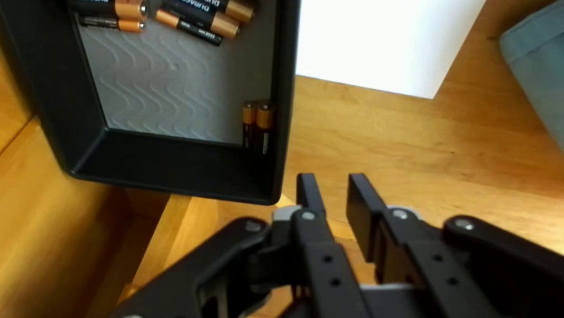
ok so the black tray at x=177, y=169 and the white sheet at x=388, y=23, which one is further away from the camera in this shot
Looks like the black tray.
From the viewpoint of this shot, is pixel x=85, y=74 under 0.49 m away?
Yes.
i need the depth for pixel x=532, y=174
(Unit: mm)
Close to 315 mm.
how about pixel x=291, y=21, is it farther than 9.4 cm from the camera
Yes.
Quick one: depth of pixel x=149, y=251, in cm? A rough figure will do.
Maybe 27 cm.
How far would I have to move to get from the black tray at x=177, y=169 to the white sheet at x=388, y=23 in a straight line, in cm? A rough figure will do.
roughly 18 cm
